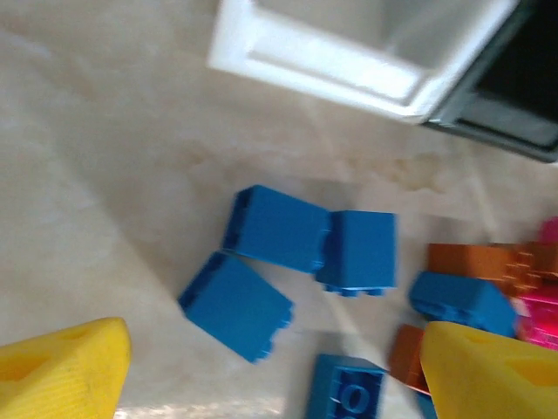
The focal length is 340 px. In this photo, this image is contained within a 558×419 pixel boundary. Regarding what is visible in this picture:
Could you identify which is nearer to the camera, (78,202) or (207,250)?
(78,202)

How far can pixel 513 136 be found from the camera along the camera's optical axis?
0.695 ft

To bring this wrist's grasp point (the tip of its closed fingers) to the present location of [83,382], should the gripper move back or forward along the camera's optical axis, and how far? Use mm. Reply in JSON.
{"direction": "back", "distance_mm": 21}

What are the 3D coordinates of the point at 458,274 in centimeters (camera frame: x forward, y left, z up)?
(20.1, -10.9, -3.7)

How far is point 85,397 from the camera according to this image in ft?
0.242

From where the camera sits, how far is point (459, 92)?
178mm

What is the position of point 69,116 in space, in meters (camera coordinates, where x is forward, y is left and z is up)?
(0.154, 0.092, 0.043)

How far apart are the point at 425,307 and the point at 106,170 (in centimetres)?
19.2

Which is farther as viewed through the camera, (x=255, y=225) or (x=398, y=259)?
(x=398, y=259)

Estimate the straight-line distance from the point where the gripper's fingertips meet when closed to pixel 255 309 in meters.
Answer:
0.057

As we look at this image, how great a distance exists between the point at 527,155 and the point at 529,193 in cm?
5.4

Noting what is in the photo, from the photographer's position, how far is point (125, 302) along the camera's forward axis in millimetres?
158

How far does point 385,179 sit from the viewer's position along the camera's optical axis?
21.6 centimetres

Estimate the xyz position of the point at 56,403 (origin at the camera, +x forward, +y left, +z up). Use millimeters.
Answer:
(65, 41, -36)

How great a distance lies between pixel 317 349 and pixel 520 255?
0.151 metres

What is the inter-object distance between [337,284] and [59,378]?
128mm

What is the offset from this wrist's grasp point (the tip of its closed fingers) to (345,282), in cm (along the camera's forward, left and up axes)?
(7.2, -3.4, 0.1)

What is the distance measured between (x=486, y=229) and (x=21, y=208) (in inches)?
11.11

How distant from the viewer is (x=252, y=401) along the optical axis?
177 mm

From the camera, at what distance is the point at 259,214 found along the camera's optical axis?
5.95 inches

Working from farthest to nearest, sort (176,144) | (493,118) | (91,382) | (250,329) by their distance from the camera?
(493,118), (176,144), (250,329), (91,382)

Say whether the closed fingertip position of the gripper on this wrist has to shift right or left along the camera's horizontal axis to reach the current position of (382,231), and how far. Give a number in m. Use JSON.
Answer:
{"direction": "right", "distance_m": 0.055}

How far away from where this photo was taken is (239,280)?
0.148 meters

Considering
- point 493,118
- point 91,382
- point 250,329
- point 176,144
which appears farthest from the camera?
point 493,118

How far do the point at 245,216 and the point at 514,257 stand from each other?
19.1 cm

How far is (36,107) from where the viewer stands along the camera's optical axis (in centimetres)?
14.9
